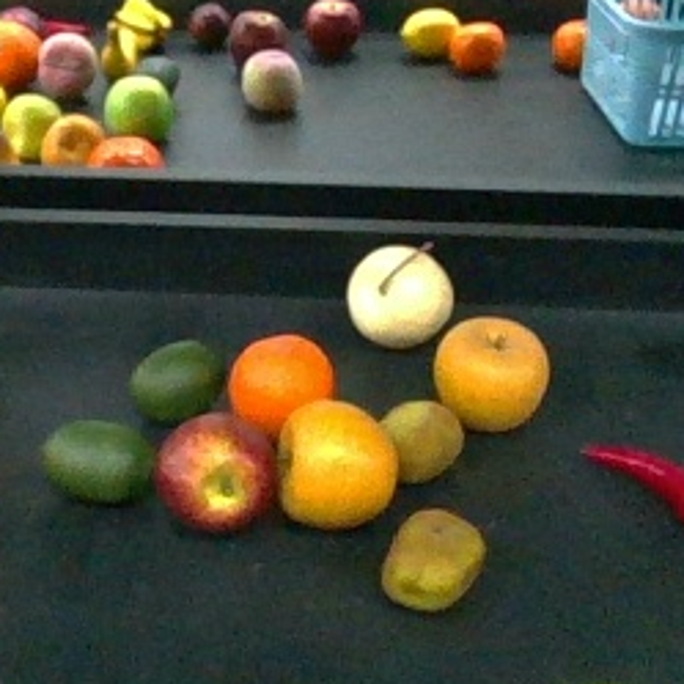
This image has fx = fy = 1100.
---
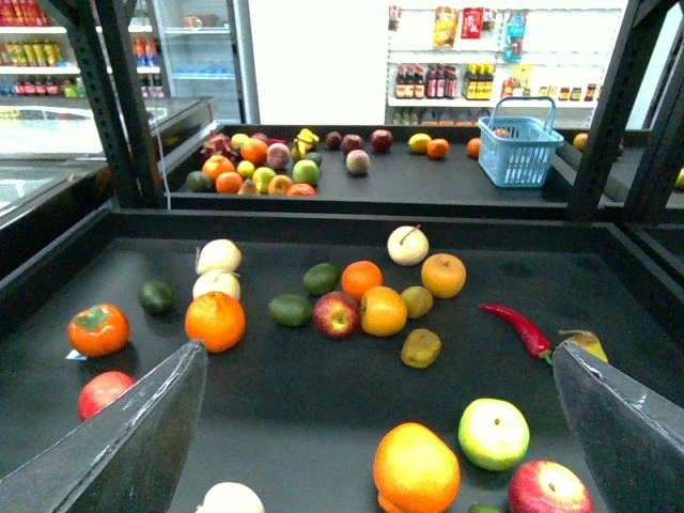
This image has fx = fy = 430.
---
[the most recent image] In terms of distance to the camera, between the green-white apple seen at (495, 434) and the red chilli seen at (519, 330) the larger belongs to the red chilli.
